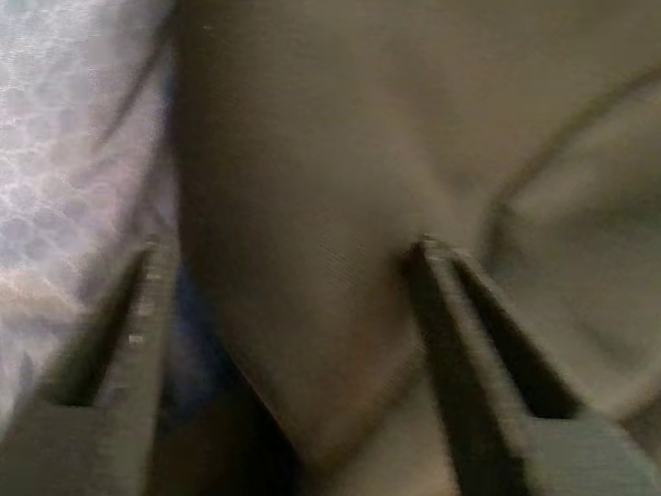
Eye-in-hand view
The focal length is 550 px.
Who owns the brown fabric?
The photo can't show who owns it.
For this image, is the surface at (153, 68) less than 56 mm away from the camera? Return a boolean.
false
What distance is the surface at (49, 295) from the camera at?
131 mm
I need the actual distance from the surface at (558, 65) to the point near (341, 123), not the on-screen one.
53 mm
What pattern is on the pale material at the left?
It has a pattern of small, rounded, cell-like spots.
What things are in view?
Brown fabric, pale patterned fabric, something blue, two gripper fingers
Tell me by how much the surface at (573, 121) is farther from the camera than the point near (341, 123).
26 mm
